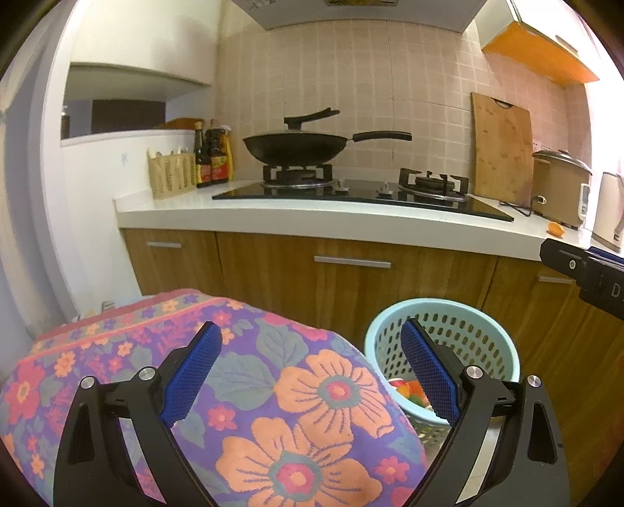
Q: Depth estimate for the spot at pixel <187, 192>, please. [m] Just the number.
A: 0.744
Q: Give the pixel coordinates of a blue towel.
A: Blue towel not visible
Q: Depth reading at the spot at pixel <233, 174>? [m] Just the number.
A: 1.025
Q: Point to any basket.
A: <468, 312>
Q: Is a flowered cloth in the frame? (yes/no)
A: Yes
